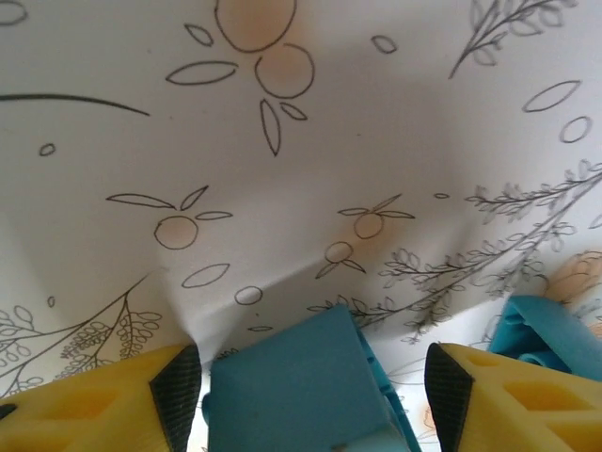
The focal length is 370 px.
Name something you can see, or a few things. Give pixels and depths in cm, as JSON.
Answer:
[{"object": "blue lego", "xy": [301, 386], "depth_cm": 7.6}, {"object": "bench", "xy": [310, 141], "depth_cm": 6.8}]

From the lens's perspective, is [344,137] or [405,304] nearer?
[344,137]

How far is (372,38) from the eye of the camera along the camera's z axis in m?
0.060

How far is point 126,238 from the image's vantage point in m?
0.072

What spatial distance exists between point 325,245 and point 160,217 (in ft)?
0.114

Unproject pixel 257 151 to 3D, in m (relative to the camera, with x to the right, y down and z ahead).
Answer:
(-0.009, -0.014, 0.067)

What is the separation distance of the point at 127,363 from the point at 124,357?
0.040 ft

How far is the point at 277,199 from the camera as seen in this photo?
0.073m

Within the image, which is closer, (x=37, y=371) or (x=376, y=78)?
(x=376, y=78)

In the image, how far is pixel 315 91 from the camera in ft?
0.208

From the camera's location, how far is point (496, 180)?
8.0 centimetres

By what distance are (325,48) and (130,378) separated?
71 mm

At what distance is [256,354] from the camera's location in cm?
9.0

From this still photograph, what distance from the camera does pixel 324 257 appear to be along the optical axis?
0.083 metres

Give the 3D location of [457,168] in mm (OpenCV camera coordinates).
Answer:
(32, -12, 76)

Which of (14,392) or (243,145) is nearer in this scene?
(243,145)

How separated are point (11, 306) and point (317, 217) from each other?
0.217ft

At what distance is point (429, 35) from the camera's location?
6.2 centimetres
